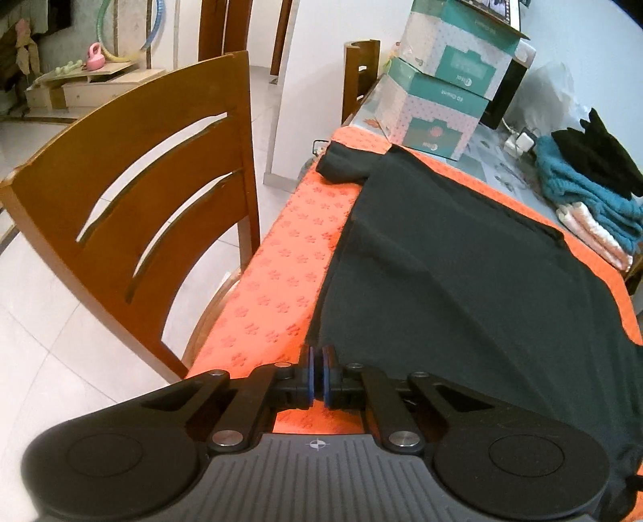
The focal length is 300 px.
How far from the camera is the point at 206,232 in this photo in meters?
0.510

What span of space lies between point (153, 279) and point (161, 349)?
10.6cm

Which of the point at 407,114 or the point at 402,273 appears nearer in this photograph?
the point at 402,273

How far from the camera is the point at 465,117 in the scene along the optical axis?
0.440 m

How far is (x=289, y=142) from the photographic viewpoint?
4.323ft

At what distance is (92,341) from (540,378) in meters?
1.262

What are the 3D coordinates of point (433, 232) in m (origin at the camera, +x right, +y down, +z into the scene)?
(0.141, -0.061, 0.347)

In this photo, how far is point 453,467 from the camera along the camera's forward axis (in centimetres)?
4.9

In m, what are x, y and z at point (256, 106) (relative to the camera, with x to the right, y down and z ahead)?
(-0.484, -1.411, 2.091)

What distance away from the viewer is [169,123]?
337 millimetres

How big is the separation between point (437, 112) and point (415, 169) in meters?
0.149

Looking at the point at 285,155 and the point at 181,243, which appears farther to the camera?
the point at 285,155

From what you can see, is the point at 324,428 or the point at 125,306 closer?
the point at 324,428

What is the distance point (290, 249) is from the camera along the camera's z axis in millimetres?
297

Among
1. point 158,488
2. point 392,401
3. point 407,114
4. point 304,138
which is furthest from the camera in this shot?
point 304,138

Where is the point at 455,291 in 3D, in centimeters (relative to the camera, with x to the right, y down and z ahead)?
(14.5, 0.9, 29.7)

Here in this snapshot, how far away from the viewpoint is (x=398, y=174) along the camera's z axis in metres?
0.388

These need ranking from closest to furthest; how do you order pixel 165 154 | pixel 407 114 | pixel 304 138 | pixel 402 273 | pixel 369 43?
pixel 402 273 → pixel 165 154 → pixel 407 114 → pixel 369 43 → pixel 304 138

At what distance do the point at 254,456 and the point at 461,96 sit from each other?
567 mm

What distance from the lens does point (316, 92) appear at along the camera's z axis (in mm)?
1091

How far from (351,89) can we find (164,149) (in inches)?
54.72

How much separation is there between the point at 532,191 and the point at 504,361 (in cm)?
53.3

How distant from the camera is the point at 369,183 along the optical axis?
1.215ft
